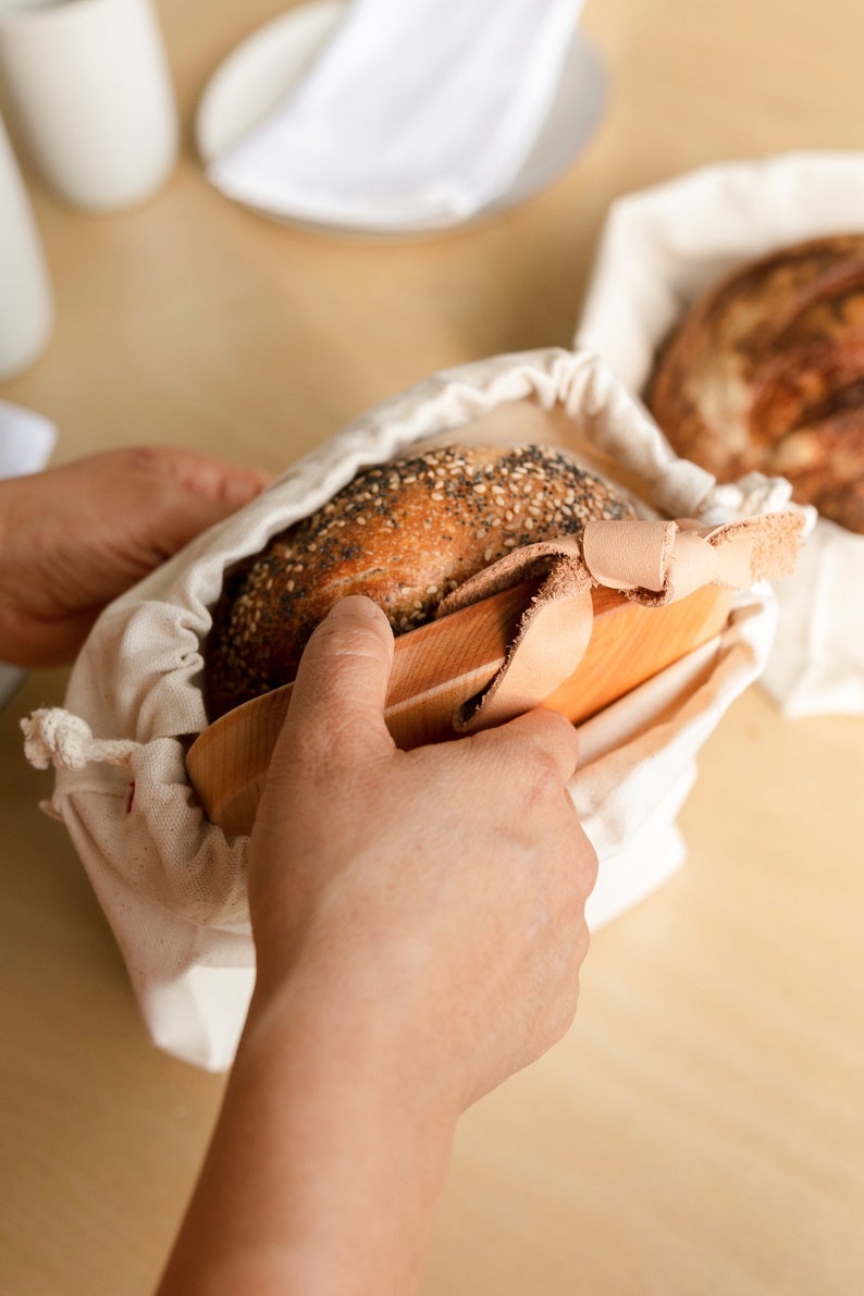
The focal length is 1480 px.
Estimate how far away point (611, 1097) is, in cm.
61.4
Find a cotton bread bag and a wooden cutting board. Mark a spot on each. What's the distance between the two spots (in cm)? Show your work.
Cotton bread bag: pixel (162, 696), depth: about 52.0 cm
Wooden cutting board: pixel (455, 679), depth: about 49.1 cm
Offset in the image plane: about 10.3 cm
Depth offset = 52.0 - 49.1 = 2.9 cm
Distance = sqrt(offset in the image plane^2 + depth offset^2) = sqrt(10.3^2 + 2.9^2) = 10.7 cm
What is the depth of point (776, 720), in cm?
72.1
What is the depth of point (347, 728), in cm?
45.3
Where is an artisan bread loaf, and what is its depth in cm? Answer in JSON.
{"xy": [392, 550], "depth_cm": 54.0}
